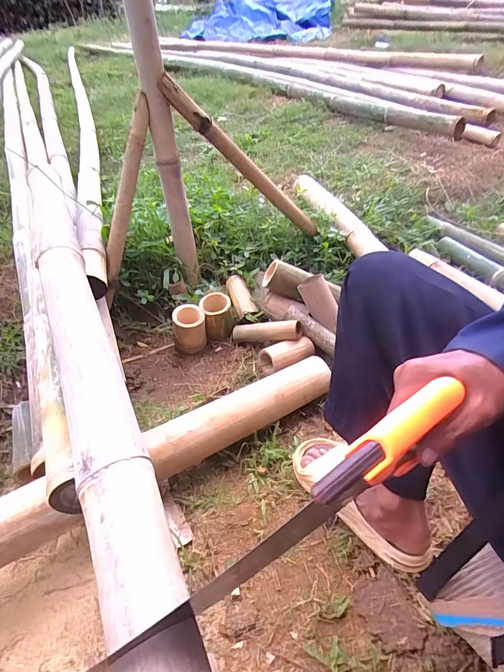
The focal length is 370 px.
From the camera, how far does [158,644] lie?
1.019 feet

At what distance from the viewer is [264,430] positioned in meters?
0.760

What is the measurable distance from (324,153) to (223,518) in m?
1.407

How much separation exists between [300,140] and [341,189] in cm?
44.8

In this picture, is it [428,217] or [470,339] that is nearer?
[470,339]

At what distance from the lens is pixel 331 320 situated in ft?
3.037

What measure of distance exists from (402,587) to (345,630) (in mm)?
105

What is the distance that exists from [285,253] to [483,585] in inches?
34.28

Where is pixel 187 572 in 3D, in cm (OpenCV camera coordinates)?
(-10.0, 36.9, 58.4)

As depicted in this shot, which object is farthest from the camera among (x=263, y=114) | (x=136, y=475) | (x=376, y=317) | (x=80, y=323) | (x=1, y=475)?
(x=263, y=114)

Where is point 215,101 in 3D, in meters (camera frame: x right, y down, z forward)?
(-0.196, -1.245, 1.984)

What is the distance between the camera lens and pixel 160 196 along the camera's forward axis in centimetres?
128.1

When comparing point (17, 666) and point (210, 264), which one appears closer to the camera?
point (17, 666)

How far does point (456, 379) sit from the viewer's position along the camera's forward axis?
0.302m

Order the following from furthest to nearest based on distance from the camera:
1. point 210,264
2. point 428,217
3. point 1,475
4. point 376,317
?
point 428,217, point 210,264, point 1,475, point 376,317

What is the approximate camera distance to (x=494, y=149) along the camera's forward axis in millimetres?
1499

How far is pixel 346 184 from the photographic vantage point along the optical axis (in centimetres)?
133.1

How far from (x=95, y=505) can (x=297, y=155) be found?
1.486 metres

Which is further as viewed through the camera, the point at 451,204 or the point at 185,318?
the point at 451,204

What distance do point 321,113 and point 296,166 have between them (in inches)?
20.21

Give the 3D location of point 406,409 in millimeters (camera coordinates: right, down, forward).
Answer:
(125, 59, 302)

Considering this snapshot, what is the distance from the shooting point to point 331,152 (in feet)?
5.021

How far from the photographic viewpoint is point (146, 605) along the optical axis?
0.334m
